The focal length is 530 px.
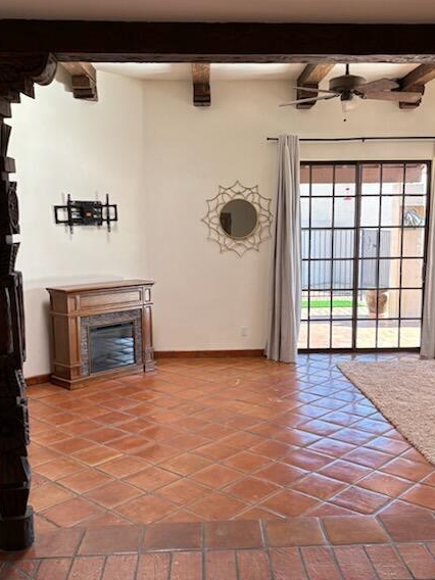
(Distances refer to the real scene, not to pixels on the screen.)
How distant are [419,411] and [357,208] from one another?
115 inches

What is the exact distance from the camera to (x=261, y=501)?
2.90m

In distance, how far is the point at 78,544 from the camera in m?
2.52

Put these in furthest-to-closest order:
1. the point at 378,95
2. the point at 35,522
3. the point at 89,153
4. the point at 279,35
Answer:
the point at 89,153 > the point at 378,95 > the point at 35,522 > the point at 279,35

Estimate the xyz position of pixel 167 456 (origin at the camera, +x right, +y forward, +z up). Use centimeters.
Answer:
(-33, 356, -112)

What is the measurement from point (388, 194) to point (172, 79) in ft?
9.48

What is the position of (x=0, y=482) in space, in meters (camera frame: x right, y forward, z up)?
(-0.99, 2.47, -0.88)

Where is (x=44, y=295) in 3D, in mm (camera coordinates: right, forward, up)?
(-1723, 5458, -61)

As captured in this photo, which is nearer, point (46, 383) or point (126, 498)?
point (126, 498)

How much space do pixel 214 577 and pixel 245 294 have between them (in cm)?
439

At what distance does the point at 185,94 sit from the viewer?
20.6 ft

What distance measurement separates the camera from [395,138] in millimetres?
6302

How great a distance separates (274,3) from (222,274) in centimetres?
446

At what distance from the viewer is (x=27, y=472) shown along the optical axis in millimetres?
2510

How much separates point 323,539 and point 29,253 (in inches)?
158

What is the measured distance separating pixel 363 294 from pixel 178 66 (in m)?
3.37

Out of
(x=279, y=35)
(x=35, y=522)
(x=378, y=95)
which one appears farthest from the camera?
(x=378, y=95)

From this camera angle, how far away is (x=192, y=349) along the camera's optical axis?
6.52 m

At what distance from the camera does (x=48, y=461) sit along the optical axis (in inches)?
139

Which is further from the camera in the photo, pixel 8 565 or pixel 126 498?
pixel 126 498

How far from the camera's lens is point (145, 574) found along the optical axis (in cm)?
229

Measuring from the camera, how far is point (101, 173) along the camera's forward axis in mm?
5973

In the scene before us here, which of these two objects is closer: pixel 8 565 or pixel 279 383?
pixel 8 565
